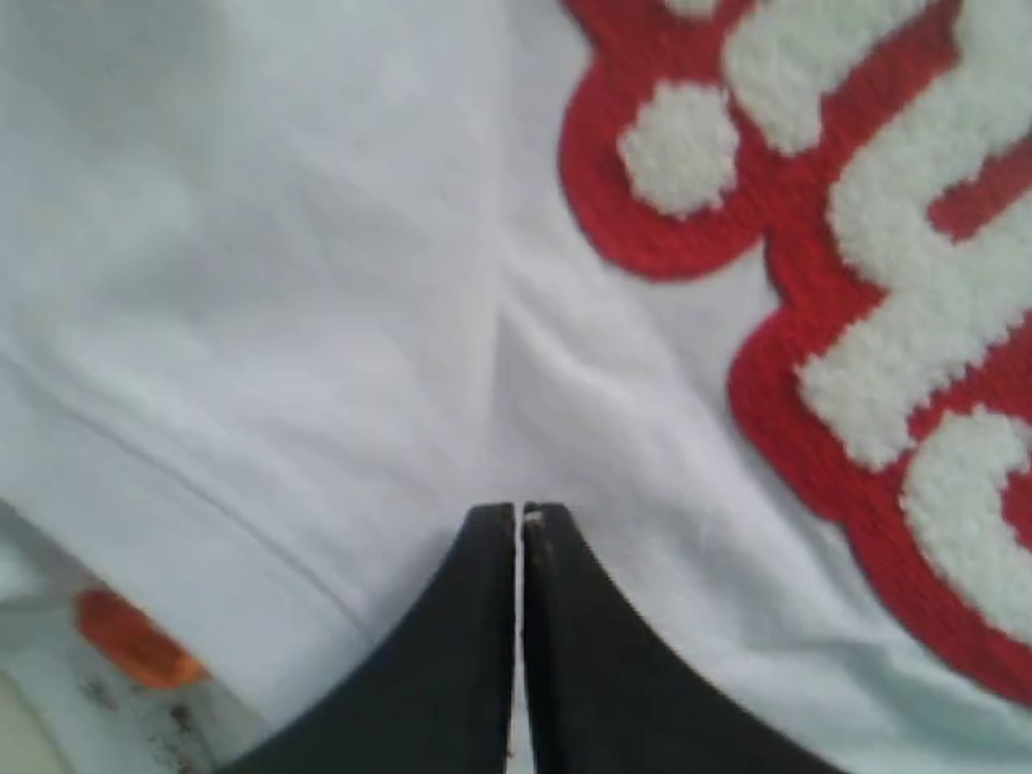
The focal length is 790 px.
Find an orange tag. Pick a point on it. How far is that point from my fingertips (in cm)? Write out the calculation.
Where the fingertips would meet: at (523, 562), depth ≈ 12.0 cm
Orange tag: at (137, 637), depth ≈ 15.0 cm
Forward = object depth - fingertip depth = 15.0 - 12.0 = 3.0 cm
Right of the fingertips ≈ -7.2 cm
Down from the fingertips ≈ 2.2 cm
Distance = sqrt(forward^2 + right^2 + down^2) = sqrt(3.0^2 + (-7.2)^2 + 2.2^2) = 8.1 cm
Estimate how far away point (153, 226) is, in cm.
14.0
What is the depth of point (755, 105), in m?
0.13
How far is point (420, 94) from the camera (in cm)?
13.4
